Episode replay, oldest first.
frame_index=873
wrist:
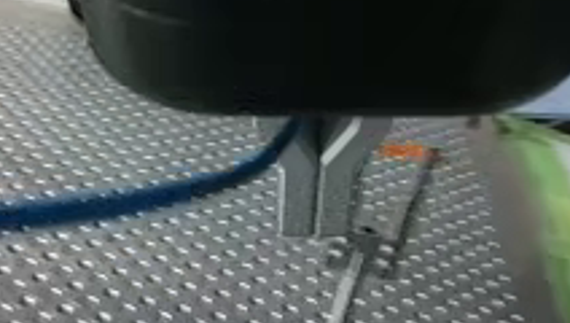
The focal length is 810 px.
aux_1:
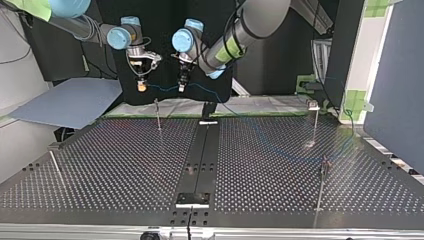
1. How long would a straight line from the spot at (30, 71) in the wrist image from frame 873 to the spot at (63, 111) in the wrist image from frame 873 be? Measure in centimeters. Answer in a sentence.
It comes to 6.7 cm.
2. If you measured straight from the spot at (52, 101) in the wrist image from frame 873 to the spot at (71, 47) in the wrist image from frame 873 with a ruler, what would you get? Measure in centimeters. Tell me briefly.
Around 10.5 cm, point to point.
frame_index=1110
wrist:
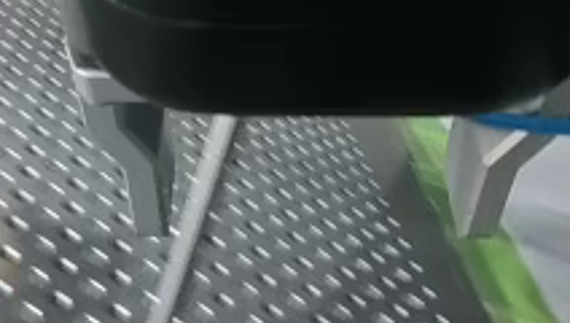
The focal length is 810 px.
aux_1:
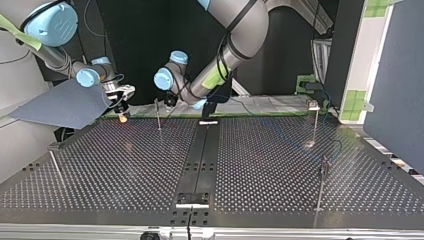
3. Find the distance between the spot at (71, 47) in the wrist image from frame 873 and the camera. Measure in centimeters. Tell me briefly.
70.5 cm or so.
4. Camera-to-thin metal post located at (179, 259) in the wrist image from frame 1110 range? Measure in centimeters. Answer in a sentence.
It's 23.4 cm away.
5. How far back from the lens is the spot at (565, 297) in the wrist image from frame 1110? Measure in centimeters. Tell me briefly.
Maybe 42.2 cm.
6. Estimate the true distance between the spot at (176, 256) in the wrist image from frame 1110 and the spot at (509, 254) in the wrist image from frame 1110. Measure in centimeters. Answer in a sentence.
The distance is about 25.4 cm.
